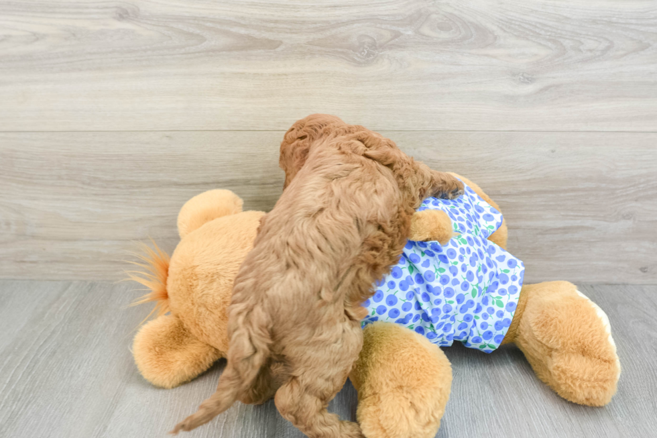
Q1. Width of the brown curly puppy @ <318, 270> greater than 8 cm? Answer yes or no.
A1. yes

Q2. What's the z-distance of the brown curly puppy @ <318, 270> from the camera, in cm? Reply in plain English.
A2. Its depth is about 52.6 cm.

